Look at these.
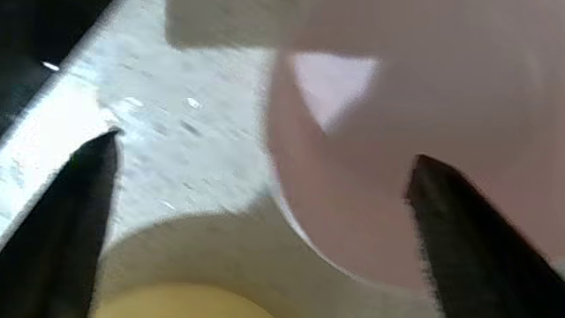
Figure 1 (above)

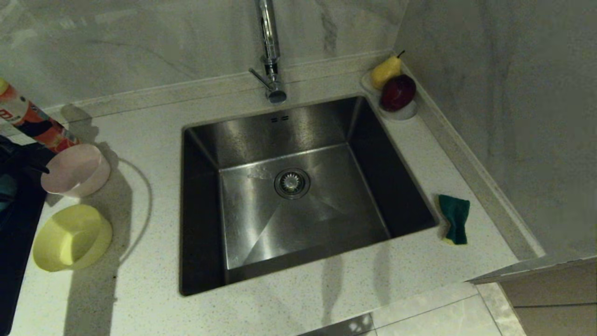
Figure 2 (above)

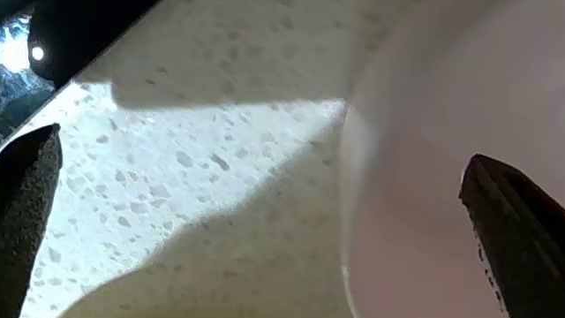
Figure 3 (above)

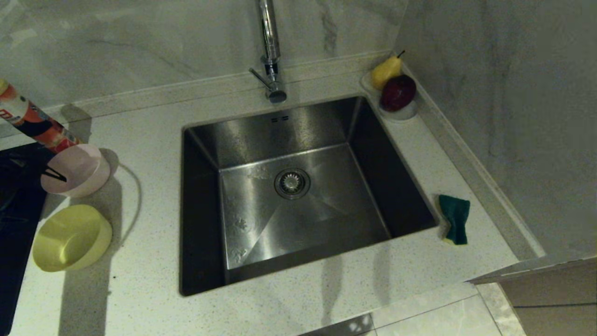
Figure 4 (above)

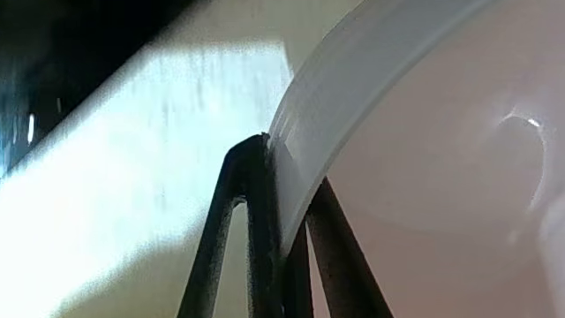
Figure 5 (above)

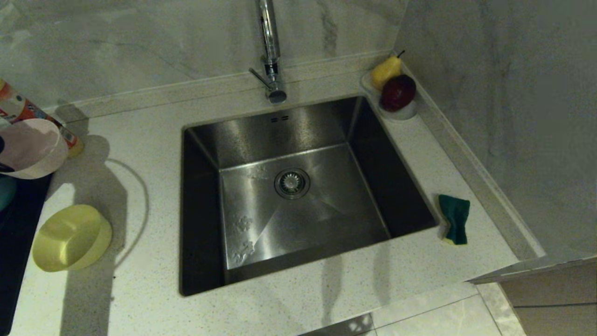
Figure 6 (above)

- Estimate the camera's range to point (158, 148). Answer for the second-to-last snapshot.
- 228mm
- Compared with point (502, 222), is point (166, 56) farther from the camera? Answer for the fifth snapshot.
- yes
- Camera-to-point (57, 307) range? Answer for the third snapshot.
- 181mm
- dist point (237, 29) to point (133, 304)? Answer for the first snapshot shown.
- 110mm
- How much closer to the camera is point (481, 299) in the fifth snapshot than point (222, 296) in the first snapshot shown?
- 46mm
